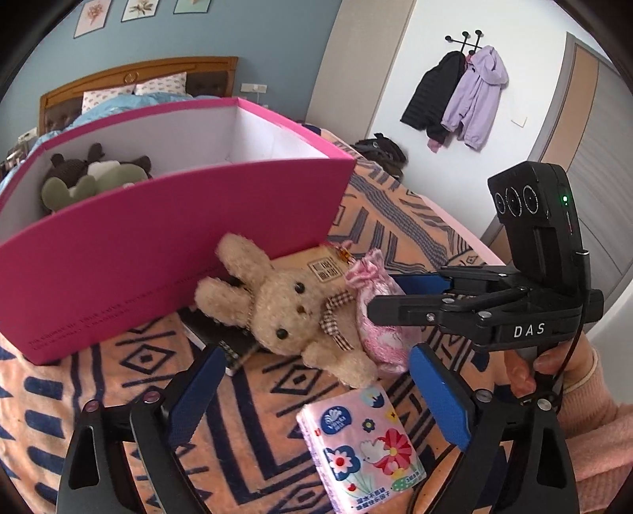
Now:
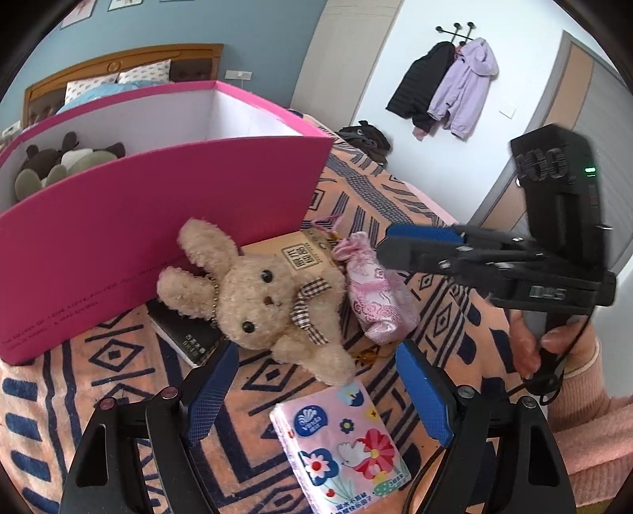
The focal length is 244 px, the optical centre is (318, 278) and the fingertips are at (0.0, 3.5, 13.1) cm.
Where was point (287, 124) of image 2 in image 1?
[311, 144]
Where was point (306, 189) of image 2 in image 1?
[330, 207]
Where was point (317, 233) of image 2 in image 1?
[340, 248]
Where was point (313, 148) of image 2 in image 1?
[338, 169]
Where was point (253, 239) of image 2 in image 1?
[282, 253]
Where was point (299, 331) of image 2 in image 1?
[326, 339]
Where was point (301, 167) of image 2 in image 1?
[326, 187]
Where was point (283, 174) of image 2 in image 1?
[311, 194]
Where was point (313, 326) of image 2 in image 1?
[340, 334]
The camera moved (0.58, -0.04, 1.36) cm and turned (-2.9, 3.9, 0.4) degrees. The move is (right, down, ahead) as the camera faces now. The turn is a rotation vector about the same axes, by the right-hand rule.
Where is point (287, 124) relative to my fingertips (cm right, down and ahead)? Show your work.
Match in image 1: (311, 144)
Lens distortion: too large to triangulate
Estimated depth ≈ 17.6 cm
Right of the camera ≈ -2.7 cm
Down from the camera ≈ -13.1 cm
From the fingertips = (right, down, depth) − fingertips = (-2.7, -13.1, 17.6) − (0.0, 3.5, 13.1) = (-2.7, -16.6, 4.5) cm
Between the fingers? no
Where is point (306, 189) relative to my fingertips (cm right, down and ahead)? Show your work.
Match in image 1: (330, 207)
Lens distortion: small
With the camera's turn undone = (330, 207) rotated by (2.9, -3.9, -0.4) degrees = (313, 193)
Shift in x = 313 − 306 = 7 px, too small to triangulate
Estimated depth ≈ 17.6 cm
Right of the camera ≈ -0.9 cm
Down from the camera ≈ -6.8 cm
From the fingertips = (right, down, depth) − fingertips = (-0.9, -6.8, 17.6) − (0.0, 3.5, 13.1) = (-0.9, -10.3, 4.5) cm
Between the fingers? no
